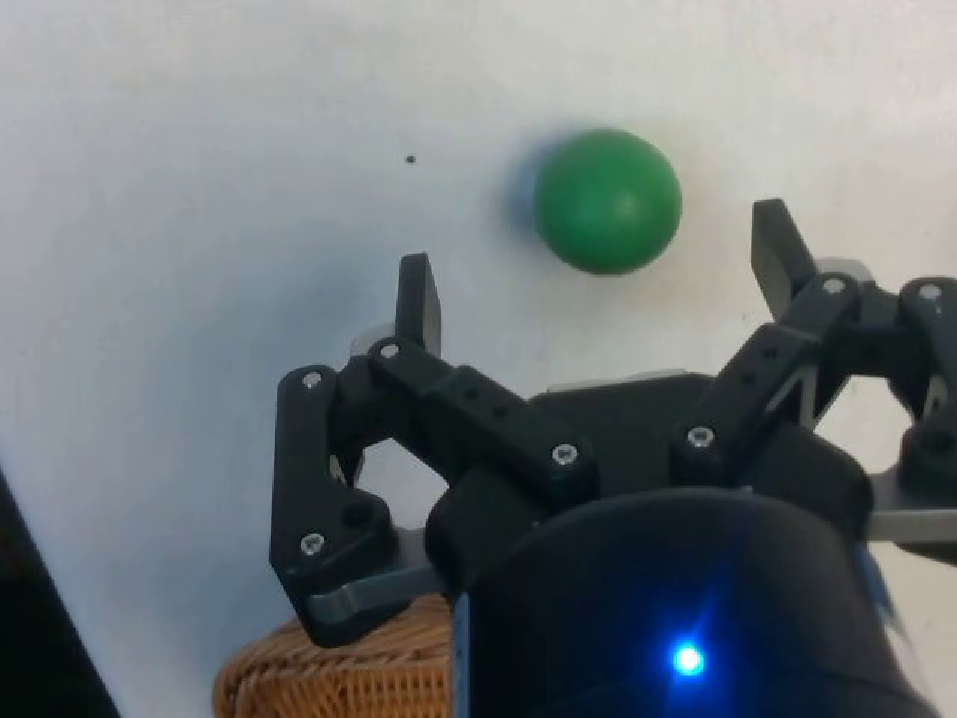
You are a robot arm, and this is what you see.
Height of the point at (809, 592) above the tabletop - 204 mm
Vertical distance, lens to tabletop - 277 mm
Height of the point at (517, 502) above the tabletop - 174 mm
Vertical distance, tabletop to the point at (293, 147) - 0 mm
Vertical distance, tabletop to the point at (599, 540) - 194 mm
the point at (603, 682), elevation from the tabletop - 214 mm
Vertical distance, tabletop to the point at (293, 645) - 59 mm
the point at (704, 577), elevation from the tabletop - 202 mm
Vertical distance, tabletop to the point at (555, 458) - 173 mm
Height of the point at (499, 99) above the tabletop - 0 mm
